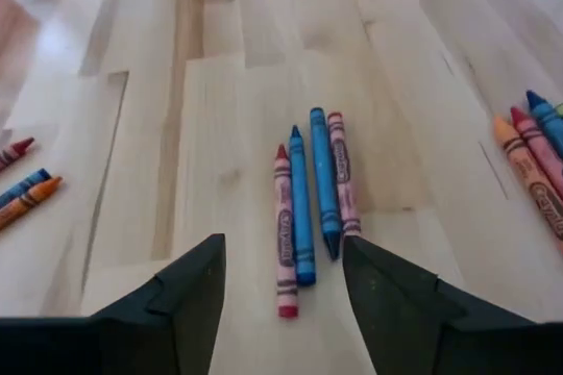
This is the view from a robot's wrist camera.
tcp to the pink crayon at (288,290) along the approach axis, how far
A) 25 millimetres B) 12 millimetres C) 6 millimetres D) 3 millimetres

A

Please tell me how far I should go up or down in the gripper frame to center on the pink crayon at (288,290).
A) 34 millimetres down B) 34 millimetres up

A

If I wanted my jaws lined up with the orange crayon at (552,207), how far would I slide sideways?
A) 124 millimetres to the left B) 124 millimetres to the right

B

Relative to my fingertips, how far to the side is the red crayon at (3,159)?
A) 171 millimetres to the right B) 171 millimetres to the left

B

How far away along the pointing direction is the red crayon at (3,159) from the gripper fingertips?
A) 110 millimetres B) 233 millimetres C) 52 millimetres D) 495 millimetres

A

teleop check: sideways distance from claw to the pink crayon at (288,290) in mm?

4 millimetres to the right.

Using the camera on my hand, how far up or down is the red crayon at (3,159) from where I point in mm?

1 millimetre up.

